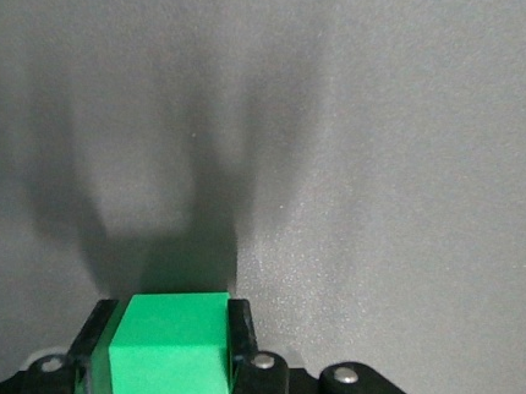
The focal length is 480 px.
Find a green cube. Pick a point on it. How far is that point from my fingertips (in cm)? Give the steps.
Where the fingertips would meet: at (173, 347), depth ≈ 16.4 cm
Green cube: at (168, 349), depth ≈ 13.4 cm
Ahead = object depth - fingertip depth = 13.4 - 16.4 = -3.0 cm
Right of the fingertips ≈ 0.0 cm
Down from the fingertips ≈ -1.1 cm
Straight-line distance = √(ahead² + right² + down²) = √((-3.0)² + 0.0² + (-1.1)²) = 3.2 cm
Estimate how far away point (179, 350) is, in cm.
13.4
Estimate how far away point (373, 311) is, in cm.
17.0
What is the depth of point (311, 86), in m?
0.146
